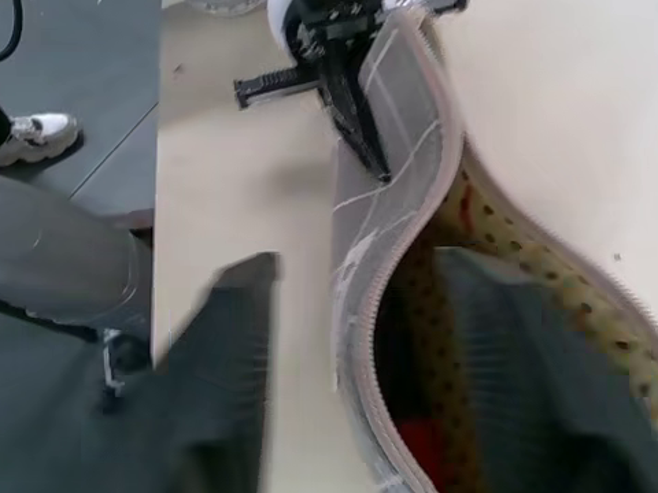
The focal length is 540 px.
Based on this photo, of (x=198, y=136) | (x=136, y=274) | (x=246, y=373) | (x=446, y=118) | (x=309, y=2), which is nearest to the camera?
(x=246, y=373)

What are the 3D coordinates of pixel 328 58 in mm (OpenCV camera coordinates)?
(0, -84, 236)

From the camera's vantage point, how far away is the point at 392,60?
0.638 feet

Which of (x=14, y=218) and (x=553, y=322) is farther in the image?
(x=14, y=218)

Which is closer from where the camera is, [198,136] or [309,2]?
[309,2]

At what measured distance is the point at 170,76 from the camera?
0.344 m

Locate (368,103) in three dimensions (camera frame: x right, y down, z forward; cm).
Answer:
(1.6, -5.9, 22.1)

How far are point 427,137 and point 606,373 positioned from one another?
11.7cm

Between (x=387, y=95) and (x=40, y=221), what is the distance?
1.058ft

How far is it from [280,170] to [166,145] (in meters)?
0.073

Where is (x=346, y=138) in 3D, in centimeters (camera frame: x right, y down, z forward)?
(0.8, -4.7, 23.3)

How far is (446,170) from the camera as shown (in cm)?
15.4

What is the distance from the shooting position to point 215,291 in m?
0.080

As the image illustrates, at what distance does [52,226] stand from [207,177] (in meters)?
0.184

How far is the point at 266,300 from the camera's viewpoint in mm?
84

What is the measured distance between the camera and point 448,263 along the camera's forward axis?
3.80 inches

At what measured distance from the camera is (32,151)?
1229mm

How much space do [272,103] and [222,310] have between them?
27.4 cm

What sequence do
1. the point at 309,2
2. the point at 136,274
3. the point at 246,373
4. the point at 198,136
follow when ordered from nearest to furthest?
the point at 246,373 → the point at 309,2 → the point at 198,136 → the point at 136,274

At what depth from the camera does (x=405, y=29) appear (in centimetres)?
18.5

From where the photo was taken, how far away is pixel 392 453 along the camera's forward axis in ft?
0.389

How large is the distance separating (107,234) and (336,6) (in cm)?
31.1
